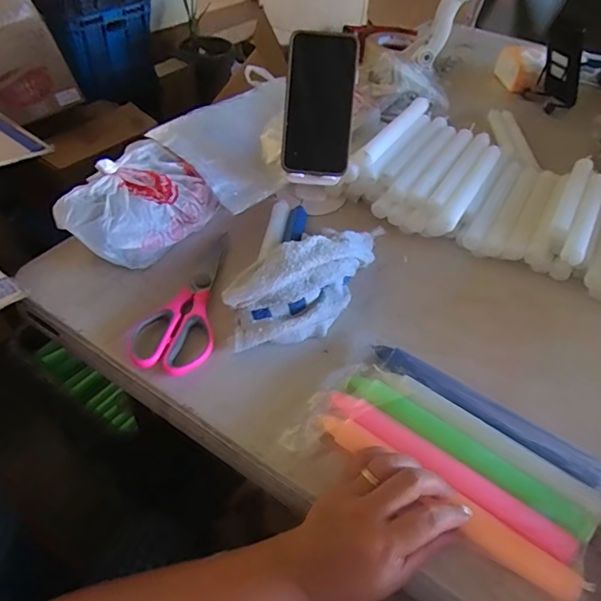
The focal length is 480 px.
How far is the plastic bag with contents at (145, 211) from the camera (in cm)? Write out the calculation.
Opposite edges: (91, 251), (186, 161)
Real span ≈ 14.6 cm
Span in the image = √((186 − 91)² + (251 − 161)²) = 131 px
Depth = focal length × real span ÷ span in the image = 480 × 14.6 ÷ 131 = 53.5 cm
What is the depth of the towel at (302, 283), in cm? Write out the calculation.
Opposite edges: (221, 294), (373, 259)
Real span ≈ 15.9 cm
Span in the image = √((373 − 221)² + (294 − 259)²) = 156 px
Depth = focal length × real span ÷ span in the image = 480 × 15.9 ÷ 156 = 48.9 cm
